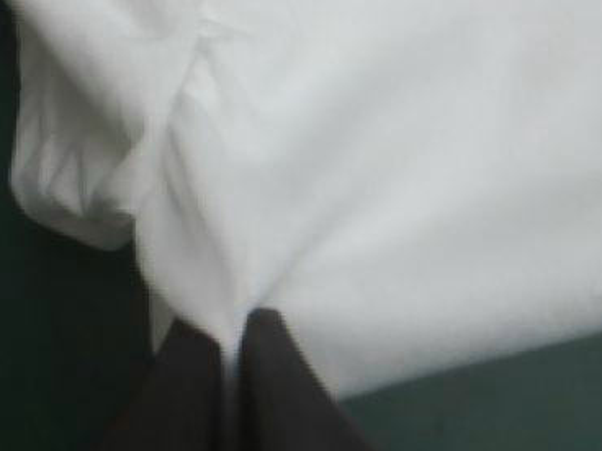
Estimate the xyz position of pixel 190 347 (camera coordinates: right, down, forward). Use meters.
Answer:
(-0.014, 0.015, 0.103)

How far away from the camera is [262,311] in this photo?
0.381 ft

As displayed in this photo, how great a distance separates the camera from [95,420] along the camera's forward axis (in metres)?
0.206

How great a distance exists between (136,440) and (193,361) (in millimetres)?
18

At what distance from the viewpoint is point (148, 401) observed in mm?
90

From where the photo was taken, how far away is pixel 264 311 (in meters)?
0.116

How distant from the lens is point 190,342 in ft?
0.342

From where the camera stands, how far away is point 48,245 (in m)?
0.212

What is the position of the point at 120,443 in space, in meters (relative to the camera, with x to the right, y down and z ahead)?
(-0.018, 0.022, 0.082)

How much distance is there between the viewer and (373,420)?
8.10 inches

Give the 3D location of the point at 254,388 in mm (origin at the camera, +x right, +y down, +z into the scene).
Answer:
(-5, 19, 95)

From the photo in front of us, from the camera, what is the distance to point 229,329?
10.9 centimetres

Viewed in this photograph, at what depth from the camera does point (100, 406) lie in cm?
20.7
